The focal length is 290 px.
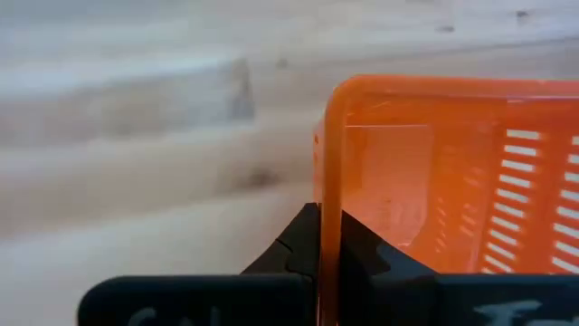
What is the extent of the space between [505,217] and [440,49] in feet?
0.436

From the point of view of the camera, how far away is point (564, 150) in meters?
0.142

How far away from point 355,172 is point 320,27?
0.344 feet

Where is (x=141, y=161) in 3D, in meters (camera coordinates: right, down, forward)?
(-0.088, -0.003, 0.170)

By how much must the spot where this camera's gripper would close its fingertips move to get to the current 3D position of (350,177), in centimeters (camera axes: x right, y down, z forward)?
(2.4, -1.3, 6.1)

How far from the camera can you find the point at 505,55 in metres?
0.238

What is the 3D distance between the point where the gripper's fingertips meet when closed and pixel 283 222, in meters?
0.082

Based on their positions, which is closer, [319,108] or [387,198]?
[387,198]

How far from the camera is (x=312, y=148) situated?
0.640ft

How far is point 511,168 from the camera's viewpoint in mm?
161

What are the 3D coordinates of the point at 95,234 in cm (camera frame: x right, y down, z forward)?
(-11.0, 3.8, 16.3)

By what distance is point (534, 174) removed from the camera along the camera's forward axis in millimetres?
153

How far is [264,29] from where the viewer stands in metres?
0.191

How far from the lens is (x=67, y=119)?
16.2 cm

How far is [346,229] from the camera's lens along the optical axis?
81 millimetres

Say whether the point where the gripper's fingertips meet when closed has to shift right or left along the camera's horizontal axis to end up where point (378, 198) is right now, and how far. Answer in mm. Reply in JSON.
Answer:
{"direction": "right", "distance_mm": 41}

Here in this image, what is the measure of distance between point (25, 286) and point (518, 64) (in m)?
0.372

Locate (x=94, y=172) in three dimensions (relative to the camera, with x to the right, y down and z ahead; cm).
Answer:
(-11.2, 0.3, 16.4)

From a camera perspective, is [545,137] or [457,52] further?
[457,52]

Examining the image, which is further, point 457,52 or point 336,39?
point 457,52

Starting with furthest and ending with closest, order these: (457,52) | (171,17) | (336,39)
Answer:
(457,52) → (336,39) → (171,17)

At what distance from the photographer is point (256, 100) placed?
0.187 meters

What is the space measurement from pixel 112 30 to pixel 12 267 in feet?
0.460

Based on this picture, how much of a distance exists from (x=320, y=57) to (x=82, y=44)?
143mm

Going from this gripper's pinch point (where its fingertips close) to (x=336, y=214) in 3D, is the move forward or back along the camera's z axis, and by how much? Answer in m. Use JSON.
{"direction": "back", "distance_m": 0.035}

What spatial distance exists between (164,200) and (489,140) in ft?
0.629

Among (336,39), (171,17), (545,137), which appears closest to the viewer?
(545,137)
